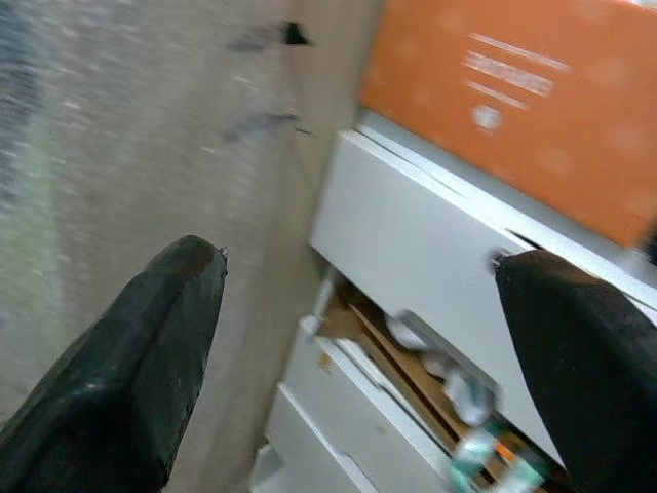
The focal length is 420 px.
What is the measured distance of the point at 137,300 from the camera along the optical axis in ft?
0.216

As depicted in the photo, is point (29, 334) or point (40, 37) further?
point (29, 334)

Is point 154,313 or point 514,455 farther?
point 514,455

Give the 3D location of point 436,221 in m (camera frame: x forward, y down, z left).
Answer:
(0.406, -0.022, -0.101)

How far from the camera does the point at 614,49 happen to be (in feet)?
0.953

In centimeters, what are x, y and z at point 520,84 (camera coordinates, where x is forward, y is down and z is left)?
(33.6, -12.7, -15.1)

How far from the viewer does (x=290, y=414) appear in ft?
2.368

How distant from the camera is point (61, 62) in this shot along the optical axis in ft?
0.725

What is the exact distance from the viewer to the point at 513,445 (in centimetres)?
41.6

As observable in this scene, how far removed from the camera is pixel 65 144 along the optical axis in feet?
0.797

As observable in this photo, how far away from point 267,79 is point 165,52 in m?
0.077

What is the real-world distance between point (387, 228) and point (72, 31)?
319mm

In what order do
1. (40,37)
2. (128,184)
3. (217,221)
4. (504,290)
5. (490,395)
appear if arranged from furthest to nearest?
(490,395) > (217,221) > (128,184) > (40,37) > (504,290)

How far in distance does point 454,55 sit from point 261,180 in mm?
201

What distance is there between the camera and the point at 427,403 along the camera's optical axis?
1.681ft

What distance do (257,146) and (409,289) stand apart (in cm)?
22.2

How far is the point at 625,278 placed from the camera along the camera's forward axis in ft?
1.054

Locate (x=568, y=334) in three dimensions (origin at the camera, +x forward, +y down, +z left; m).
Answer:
(0.072, 0.015, -0.040)

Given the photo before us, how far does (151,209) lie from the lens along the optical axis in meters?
0.293

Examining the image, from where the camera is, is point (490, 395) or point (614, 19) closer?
point (614, 19)

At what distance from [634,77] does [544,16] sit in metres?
0.078

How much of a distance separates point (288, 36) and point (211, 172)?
11.1cm

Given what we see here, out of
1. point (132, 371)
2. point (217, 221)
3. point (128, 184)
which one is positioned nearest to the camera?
point (132, 371)
